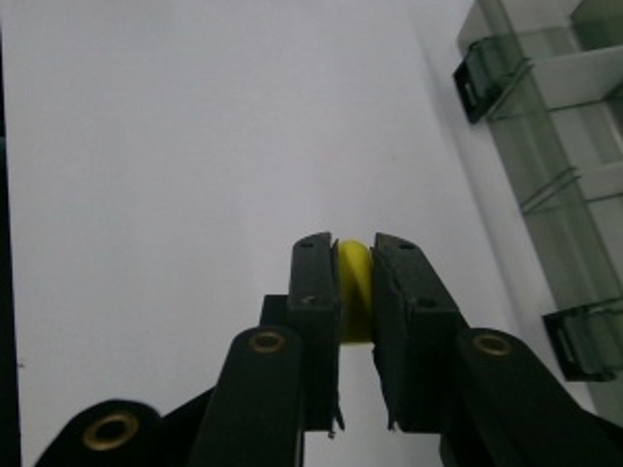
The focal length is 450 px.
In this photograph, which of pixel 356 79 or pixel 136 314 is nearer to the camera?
pixel 136 314

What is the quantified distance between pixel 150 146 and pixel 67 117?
43mm

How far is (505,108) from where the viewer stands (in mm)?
193

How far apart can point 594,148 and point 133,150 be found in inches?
8.49

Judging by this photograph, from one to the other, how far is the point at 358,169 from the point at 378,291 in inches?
5.23

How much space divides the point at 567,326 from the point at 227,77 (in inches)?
7.21

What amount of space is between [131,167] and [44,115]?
51 millimetres

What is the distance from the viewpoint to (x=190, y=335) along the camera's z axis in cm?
18.2

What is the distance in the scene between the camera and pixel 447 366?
69 millimetres

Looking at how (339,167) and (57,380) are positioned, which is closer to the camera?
(57,380)

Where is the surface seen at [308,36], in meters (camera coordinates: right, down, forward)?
(-0.002, -0.100, 0.229)

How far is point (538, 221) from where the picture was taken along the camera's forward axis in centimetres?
19.0

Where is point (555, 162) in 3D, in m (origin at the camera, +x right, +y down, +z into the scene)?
(0.092, -0.027, 0.170)

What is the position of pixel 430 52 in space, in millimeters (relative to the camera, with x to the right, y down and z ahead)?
(60, -91, 229)

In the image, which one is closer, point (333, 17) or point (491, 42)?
point (491, 42)

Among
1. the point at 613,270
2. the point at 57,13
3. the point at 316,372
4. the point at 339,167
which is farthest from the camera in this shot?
the point at 57,13

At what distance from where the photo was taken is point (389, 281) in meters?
0.076

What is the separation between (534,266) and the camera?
0.196m

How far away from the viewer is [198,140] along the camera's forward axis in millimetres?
208

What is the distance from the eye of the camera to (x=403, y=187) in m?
0.205

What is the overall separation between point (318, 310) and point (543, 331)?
0.505 ft

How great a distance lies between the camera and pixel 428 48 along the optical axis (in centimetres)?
23.0

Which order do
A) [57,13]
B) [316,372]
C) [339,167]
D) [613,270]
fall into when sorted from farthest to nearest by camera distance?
[57,13]
[339,167]
[613,270]
[316,372]
